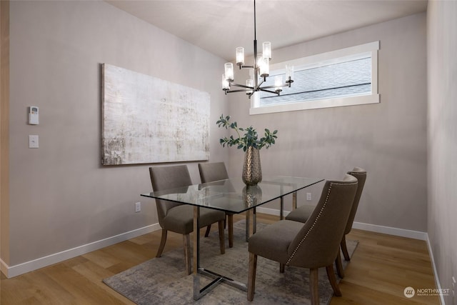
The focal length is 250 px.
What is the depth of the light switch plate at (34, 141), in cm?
221.5
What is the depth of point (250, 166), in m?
2.414
